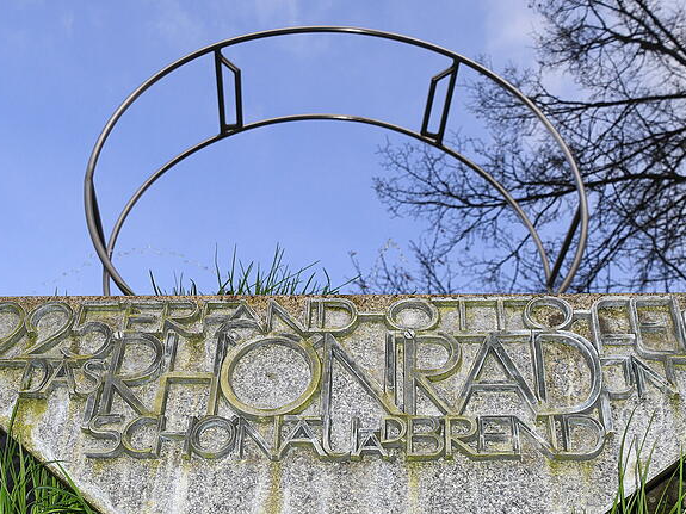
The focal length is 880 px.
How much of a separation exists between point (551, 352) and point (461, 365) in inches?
9.1

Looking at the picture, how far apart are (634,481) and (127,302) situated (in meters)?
1.34

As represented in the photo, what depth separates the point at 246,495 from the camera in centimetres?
198

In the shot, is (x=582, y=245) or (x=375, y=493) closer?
(x=375, y=493)

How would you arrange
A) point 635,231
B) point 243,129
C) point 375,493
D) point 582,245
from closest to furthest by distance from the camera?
point 375,493, point 582,245, point 243,129, point 635,231

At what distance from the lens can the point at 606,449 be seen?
200cm

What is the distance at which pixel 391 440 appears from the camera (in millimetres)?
2005

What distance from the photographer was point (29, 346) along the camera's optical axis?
2294mm

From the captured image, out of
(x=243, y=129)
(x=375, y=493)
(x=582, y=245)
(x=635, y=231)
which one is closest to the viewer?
(x=375, y=493)

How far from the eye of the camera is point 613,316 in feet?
7.26

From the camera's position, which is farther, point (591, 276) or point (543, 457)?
point (591, 276)

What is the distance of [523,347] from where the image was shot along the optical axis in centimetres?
216

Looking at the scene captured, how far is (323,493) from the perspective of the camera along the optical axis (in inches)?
77.5

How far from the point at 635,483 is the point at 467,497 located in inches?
15.0

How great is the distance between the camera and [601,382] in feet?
6.80

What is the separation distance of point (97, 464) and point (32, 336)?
437 millimetres

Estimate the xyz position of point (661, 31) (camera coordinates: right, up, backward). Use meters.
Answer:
(1.85, 1.31, -5.04)

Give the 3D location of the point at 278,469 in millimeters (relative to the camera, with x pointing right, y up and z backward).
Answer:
(-147, -486, -2009)

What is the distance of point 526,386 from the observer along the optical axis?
2075 mm

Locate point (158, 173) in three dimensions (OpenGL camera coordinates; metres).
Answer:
(-0.67, 0.30, -3.19)

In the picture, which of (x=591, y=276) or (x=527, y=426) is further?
(x=591, y=276)

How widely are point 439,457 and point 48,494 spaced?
3.21 feet

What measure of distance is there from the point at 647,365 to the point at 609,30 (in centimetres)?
346
